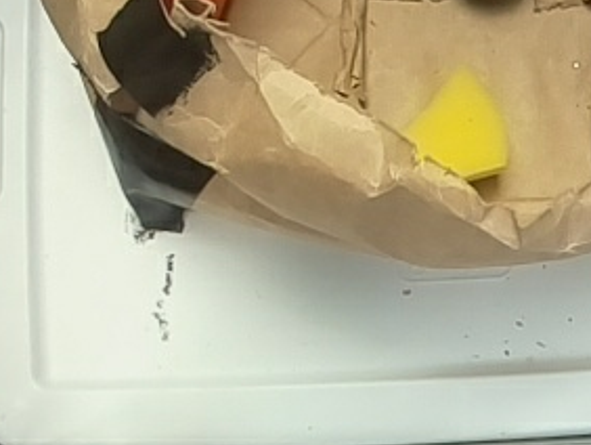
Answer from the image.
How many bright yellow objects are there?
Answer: Just one
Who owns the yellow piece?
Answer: I can't tell from the photo who owns it.
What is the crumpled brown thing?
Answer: Brown paper, like a bag
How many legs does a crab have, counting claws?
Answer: Ten
Looking from the camera, how much further away is the wedge-shaped yellow foam green sponge at [462, 129] than the spot at [204, 154] (cm)? Number only.
Answer: 6.5
